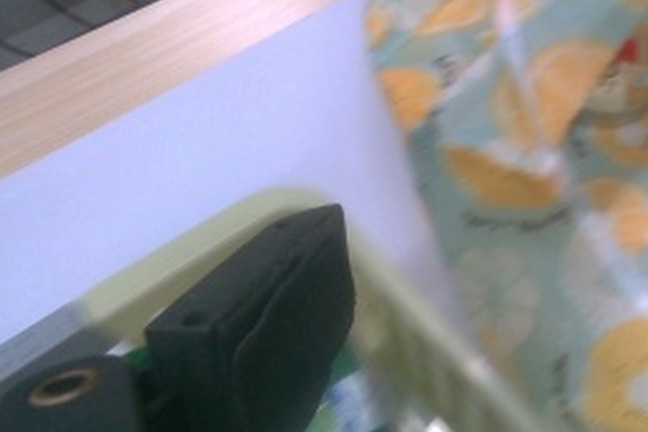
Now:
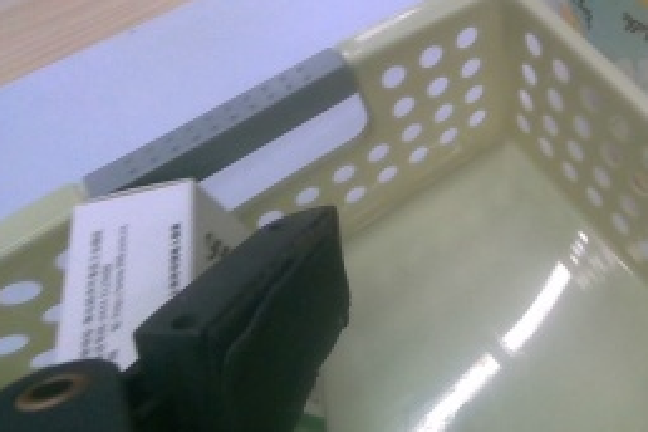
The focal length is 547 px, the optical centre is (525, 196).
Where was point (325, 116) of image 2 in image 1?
hidden
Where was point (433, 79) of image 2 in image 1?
hidden
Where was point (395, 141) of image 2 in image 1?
hidden
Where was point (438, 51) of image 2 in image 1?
hidden
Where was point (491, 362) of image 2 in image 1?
out of view
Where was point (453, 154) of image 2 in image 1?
hidden
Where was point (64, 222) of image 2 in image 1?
out of view
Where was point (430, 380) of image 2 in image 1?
out of view
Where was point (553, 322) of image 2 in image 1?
out of view
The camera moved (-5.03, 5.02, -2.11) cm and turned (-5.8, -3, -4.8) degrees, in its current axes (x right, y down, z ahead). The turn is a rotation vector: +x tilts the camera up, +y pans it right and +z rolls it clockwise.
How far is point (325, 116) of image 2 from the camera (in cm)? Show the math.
Match in image 1: hidden, so can't triangulate
Depth by eye ≈ 25.8 cm
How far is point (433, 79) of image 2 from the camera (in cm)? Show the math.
Match in image 1: hidden, so can't triangulate
Depth by eye ≈ 19.7 cm
